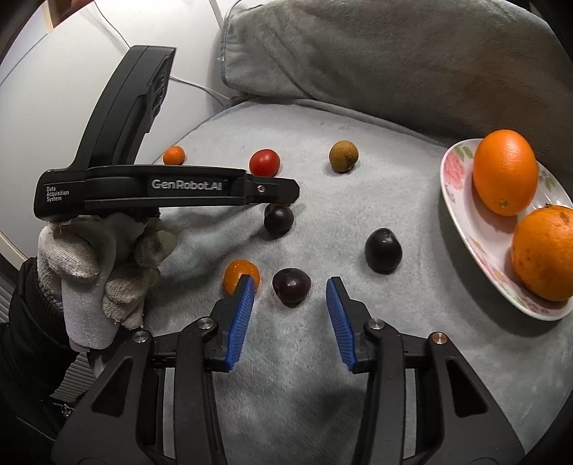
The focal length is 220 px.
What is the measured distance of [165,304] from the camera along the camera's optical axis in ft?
0.504

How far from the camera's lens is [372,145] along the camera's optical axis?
0.216 meters

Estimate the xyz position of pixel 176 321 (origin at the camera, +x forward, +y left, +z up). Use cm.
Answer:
(14.2, 8.6, -7.3)

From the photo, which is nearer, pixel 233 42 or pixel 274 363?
pixel 274 363

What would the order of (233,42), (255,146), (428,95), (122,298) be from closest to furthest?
(122,298)
(428,95)
(255,146)
(233,42)

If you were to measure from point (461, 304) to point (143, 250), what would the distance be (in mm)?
203

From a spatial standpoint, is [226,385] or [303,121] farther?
[303,121]

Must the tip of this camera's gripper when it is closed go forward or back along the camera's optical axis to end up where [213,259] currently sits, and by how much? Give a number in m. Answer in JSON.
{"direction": "forward", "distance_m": 0.044}

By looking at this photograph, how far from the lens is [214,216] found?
0.680 feet

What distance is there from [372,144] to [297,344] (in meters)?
0.207

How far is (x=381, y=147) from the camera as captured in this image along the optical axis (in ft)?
0.695

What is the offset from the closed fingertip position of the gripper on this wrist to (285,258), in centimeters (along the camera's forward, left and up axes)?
(3.1, 0.3, 1.3)

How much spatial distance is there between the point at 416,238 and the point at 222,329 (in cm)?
13.9

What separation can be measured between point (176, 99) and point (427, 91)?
1.360ft

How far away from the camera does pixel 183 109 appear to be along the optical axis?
0.359m

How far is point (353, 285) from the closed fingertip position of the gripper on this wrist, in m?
0.041

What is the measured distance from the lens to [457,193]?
128 millimetres

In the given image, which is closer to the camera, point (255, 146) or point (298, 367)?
point (298, 367)

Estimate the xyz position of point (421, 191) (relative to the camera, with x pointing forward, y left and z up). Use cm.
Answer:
(16.4, -11.5, 3.0)

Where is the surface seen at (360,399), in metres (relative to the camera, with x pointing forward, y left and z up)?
(0.087, -0.039, -0.094)

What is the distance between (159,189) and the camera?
0.083 meters

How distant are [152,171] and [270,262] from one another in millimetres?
106

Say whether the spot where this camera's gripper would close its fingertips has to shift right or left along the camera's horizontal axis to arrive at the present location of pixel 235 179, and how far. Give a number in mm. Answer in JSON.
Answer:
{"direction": "left", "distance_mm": 28}

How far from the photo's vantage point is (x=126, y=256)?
11.2cm

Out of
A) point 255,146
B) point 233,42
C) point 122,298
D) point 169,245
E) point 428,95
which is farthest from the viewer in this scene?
point 233,42

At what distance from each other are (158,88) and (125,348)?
0.140 metres

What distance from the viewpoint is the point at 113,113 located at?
2.97 inches
